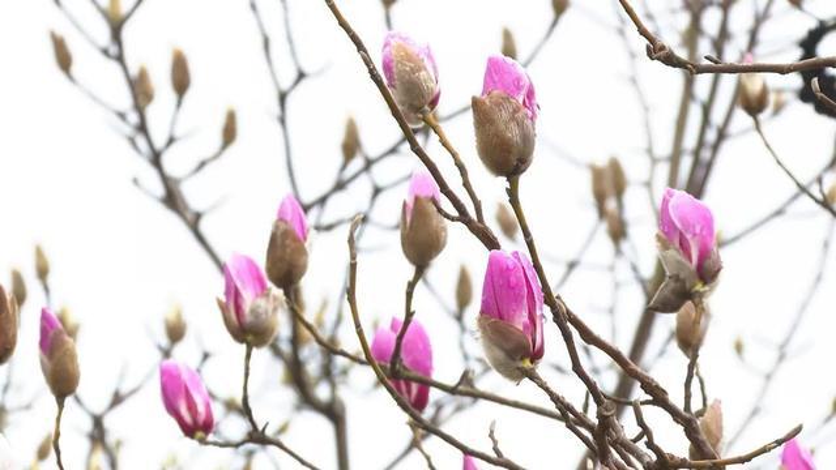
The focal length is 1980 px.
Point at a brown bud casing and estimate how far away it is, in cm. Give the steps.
Position in the image: (503, 133)
Edges: (490, 93), (515, 175)
Apparent span = √((515 − 490)² + (175 − 93)²) = 86 px
Real span ≈ 2.9 cm
Distance from the camera = focal length × real span ÷ apparent span = 1980 × 2.9 ÷ 86 = 66.8 cm
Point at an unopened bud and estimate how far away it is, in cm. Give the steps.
Position in the image: (753, 92)
Edges: (747, 54), (756, 115)
Apparent span = √((756 − 747)² + (115 − 54)²) = 62 px
Real span ≈ 2.9 cm
Distance from the camera = focal length × real span ÷ apparent span = 1980 × 2.9 ÷ 62 = 92.6 cm
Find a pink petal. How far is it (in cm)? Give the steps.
Position in the image: (510, 82)
Edges: (487, 60), (537, 107)
Apparent span = √((537 − 487)² + (107 − 60)²) = 69 px
Real span ≈ 2.3 cm
Distance from the camera = focal length × real span ÷ apparent span = 1980 × 2.3 ÷ 69 = 66.0 cm
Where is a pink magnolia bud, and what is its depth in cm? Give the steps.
Position in the image: (511, 313)
Edges: (508, 253), (515, 380)
Apparent span = √((515 − 508)² + (380 − 253)²) = 127 px
Real span ≈ 4.2 cm
Distance from the camera = focal length × real span ÷ apparent span = 1980 × 4.2 ÷ 127 = 65.5 cm
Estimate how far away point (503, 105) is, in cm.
66.2
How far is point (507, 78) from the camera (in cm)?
66.8
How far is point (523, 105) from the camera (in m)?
0.668
